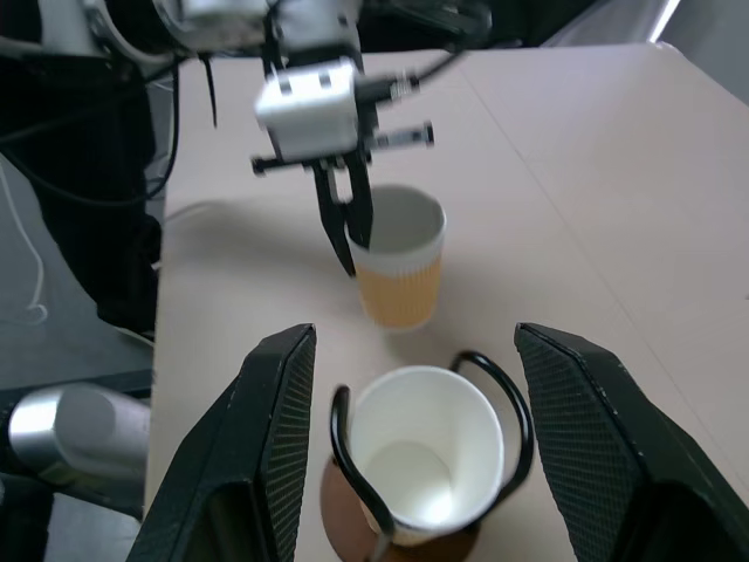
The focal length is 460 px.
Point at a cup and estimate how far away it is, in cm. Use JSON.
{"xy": [399, 266], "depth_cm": 29.7}
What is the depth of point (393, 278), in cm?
30.7
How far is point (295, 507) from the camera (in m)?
0.076
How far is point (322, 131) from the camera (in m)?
0.209
